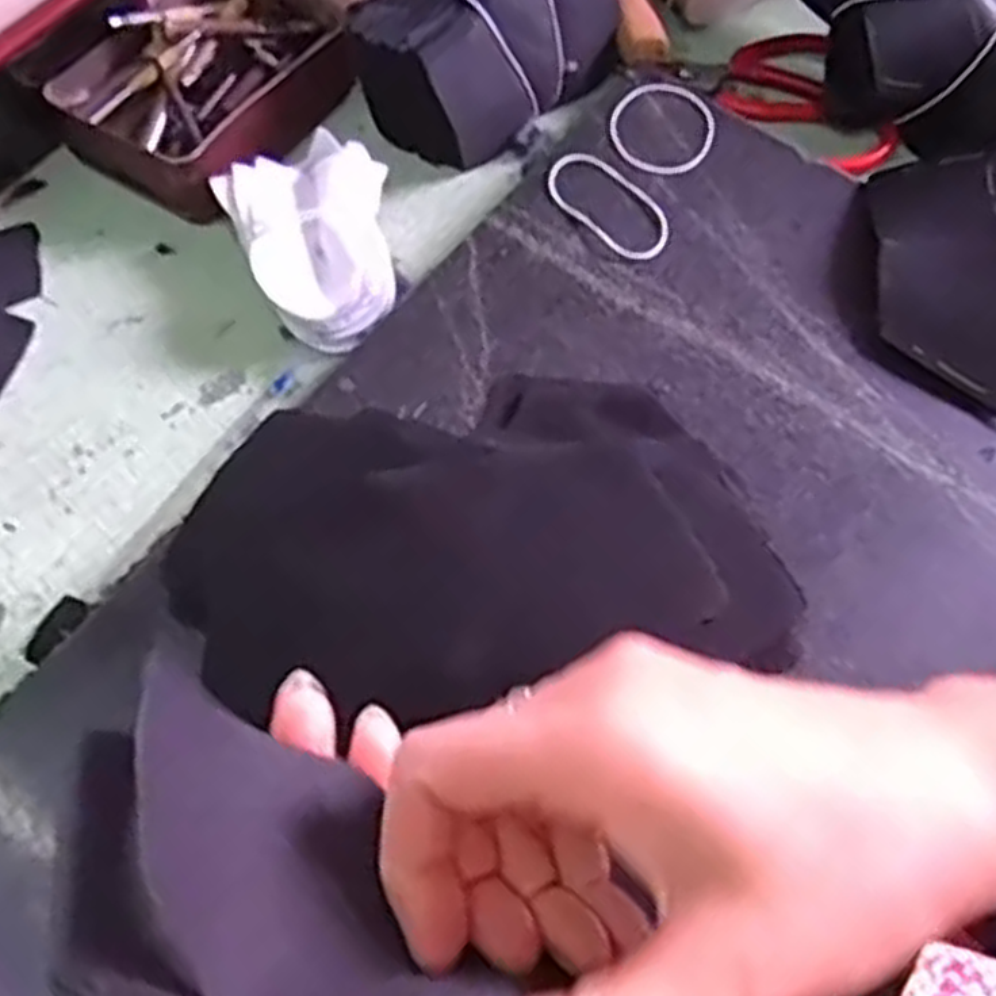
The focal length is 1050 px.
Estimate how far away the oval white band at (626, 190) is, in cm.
49.4
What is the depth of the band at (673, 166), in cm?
52.3
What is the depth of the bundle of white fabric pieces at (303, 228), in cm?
48.6
